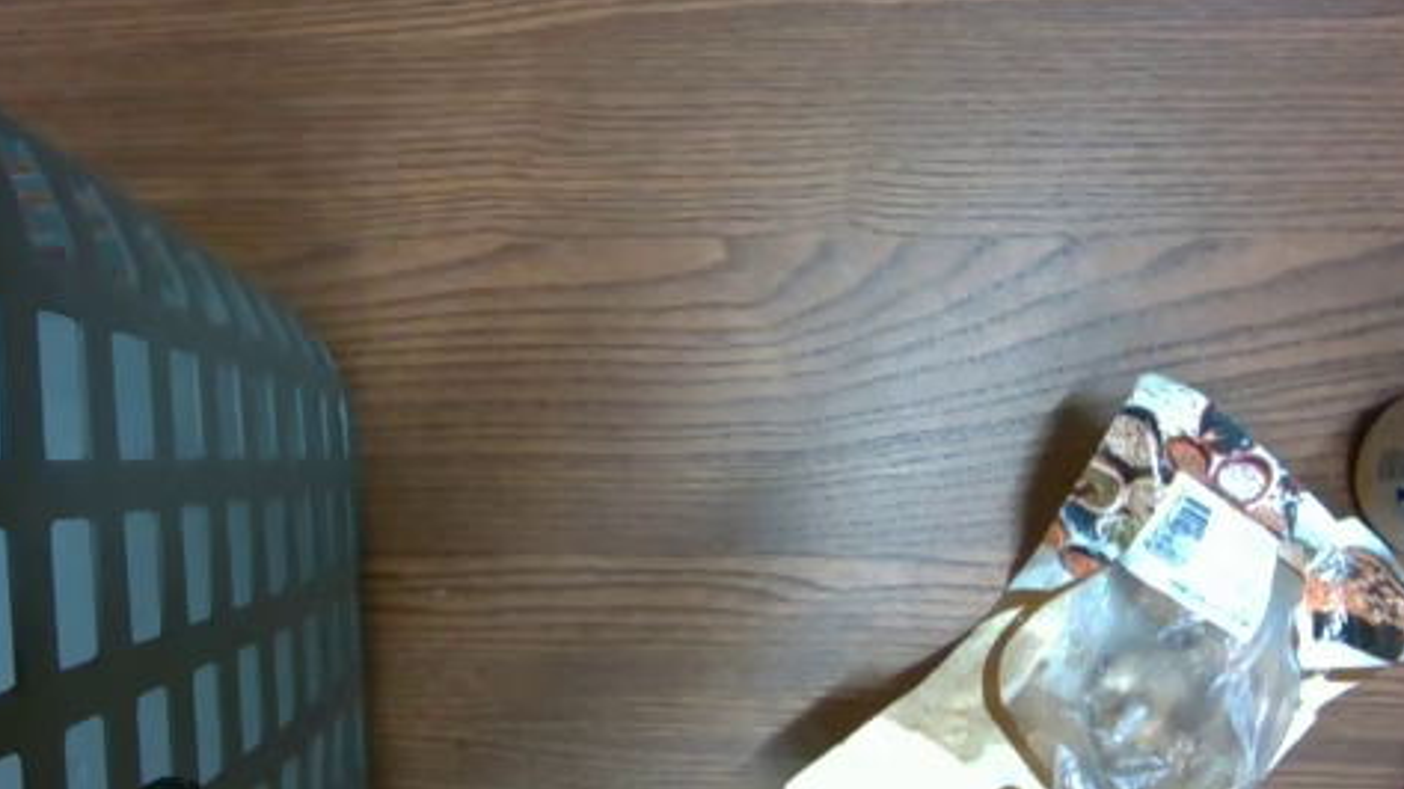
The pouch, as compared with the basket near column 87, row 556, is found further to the right in the image.
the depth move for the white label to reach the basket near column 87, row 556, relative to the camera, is closer
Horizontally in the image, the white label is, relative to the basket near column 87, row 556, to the right.
